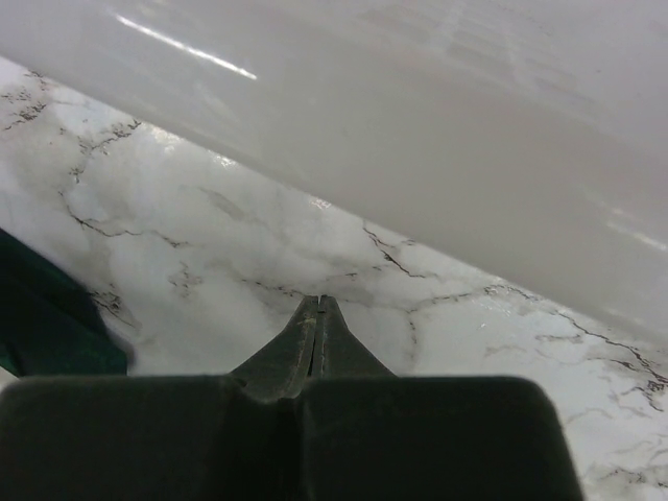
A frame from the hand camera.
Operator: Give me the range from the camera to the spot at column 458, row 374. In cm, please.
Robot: It's 16.4 cm away.
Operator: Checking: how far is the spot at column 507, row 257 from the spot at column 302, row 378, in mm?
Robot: Roughly 94 mm in a straight line.
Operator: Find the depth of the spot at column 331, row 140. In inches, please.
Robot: Its depth is about 5.5 in.
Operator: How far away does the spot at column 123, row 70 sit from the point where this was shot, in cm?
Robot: About 14.5 cm.
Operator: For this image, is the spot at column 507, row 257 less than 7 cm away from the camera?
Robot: No.
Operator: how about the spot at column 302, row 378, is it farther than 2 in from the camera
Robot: Yes.
